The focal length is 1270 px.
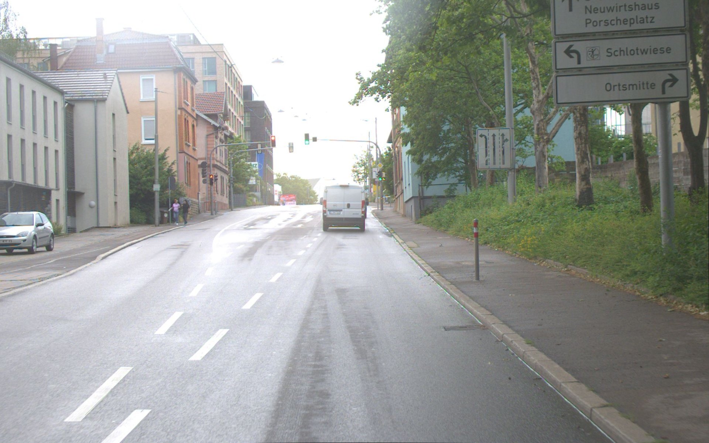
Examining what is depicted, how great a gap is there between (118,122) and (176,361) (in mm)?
65103

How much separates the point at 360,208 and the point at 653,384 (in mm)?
49907

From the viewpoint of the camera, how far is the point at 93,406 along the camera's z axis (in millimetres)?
9537

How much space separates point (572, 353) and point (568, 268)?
12.4m

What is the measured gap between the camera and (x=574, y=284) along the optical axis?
65.4 feet

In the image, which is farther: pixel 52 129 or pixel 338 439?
pixel 52 129

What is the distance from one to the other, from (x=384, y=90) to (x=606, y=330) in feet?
163

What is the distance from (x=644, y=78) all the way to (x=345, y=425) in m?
11.4

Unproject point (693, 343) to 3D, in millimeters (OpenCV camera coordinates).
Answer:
(3280, 1209, 12155)

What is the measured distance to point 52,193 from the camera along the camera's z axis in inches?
2322

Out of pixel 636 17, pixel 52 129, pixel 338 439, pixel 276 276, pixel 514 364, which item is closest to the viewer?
pixel 338 439

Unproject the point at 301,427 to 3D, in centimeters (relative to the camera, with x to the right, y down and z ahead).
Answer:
(-34, 143, 864)

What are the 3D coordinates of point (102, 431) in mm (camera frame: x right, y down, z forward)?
(-1692, 1437, 8555)

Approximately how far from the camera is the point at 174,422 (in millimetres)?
8917

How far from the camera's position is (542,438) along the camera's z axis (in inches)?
326

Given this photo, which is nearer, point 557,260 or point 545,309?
point 545,309

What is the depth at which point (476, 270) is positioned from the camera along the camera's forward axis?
2487cm

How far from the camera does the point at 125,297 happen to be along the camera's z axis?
2045cm

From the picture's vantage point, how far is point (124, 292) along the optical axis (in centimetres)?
2151

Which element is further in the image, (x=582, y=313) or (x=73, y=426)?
(x=582, y=313)

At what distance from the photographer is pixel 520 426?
8.64 m

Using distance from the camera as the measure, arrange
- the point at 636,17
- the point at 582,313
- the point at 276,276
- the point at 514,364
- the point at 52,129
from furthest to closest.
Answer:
the point at 52,129 → the point at 276,276 → the point at 636,17 → the point at 582,313 → the point at 514,364

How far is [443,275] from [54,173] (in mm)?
46505
